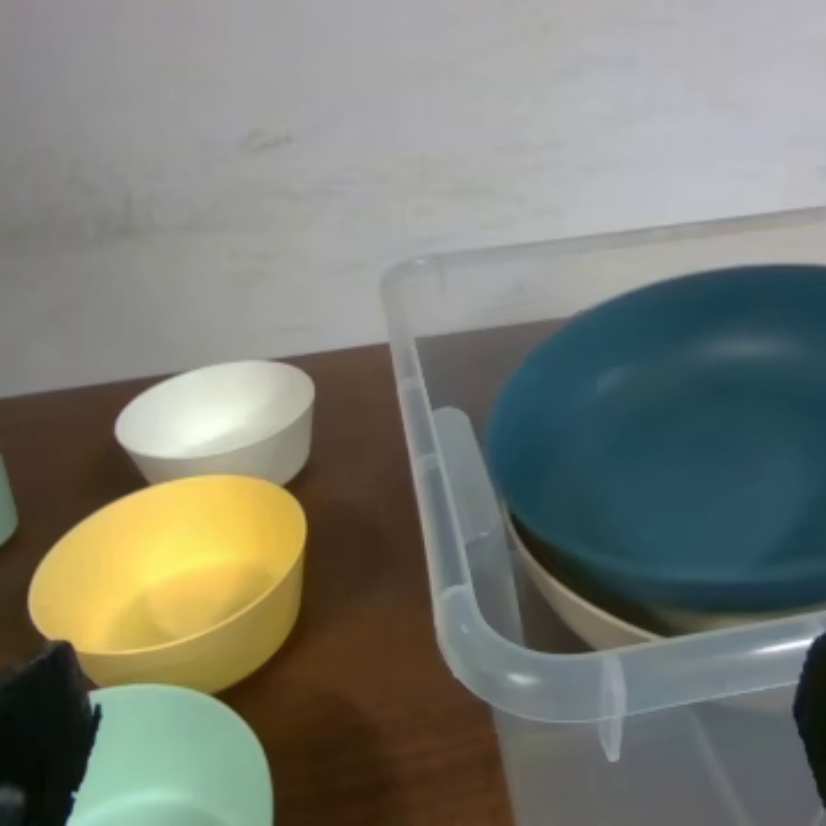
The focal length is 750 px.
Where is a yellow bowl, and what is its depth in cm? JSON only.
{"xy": [166, 583], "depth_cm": 37.3}
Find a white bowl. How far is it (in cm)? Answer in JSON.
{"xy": [216, 421], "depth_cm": 49.8}
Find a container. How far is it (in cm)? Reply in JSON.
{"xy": [641, 742], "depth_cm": 27.5}
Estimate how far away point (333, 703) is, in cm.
30.7
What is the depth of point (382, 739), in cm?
28.9
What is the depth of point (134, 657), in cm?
27.6
